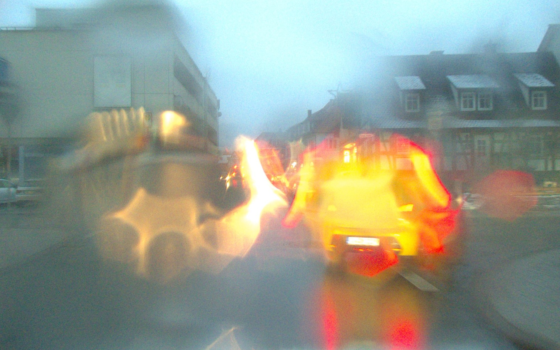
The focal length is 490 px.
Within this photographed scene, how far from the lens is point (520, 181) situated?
27.1 m

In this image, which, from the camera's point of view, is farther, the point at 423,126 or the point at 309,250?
the point at 423,126

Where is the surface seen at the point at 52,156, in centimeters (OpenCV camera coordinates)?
(-1657, -128, 3578)

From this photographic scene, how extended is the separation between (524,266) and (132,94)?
32369mm

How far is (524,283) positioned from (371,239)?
2151 millimetres

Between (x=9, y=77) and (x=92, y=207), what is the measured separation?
1156cm

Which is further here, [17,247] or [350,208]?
[17,247]

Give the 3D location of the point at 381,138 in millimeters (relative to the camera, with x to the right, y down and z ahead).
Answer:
(5995, -2072, 28927)

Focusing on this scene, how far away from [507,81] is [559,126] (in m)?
4.48

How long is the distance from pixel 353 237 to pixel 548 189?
23.7 metres

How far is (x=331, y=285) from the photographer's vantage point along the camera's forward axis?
7.74 metres

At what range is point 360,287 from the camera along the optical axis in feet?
24.4

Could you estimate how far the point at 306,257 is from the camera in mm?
7933

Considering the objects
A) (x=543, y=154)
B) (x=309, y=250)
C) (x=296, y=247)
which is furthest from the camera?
(x=543, y=154)

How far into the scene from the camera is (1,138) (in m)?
35.6

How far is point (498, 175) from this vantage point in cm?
2741

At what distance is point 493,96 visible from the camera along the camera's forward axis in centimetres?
2926

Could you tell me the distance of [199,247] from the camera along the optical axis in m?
10.1

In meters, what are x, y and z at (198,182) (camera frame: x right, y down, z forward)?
(-7.58, 0.63, 45.38)

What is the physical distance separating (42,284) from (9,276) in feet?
4.31

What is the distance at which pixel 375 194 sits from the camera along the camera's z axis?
765cm

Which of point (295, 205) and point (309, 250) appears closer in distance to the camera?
point (309, 250)

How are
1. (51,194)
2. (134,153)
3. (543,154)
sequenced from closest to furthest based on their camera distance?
(51,194)
(543,154)
(134,153)
